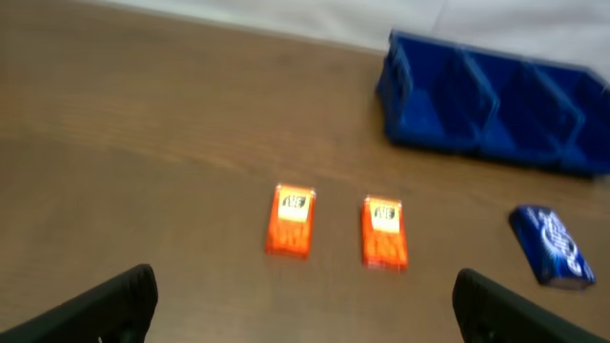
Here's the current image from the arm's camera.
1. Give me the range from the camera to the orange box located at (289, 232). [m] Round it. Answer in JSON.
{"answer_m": 0.26}
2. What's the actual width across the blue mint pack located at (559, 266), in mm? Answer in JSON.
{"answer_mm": 43}
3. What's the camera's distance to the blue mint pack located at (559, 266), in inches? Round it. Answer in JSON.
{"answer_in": 11}
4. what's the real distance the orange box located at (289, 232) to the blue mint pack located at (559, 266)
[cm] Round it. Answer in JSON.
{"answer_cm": 24}
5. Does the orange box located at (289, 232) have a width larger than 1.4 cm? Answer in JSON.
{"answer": true}
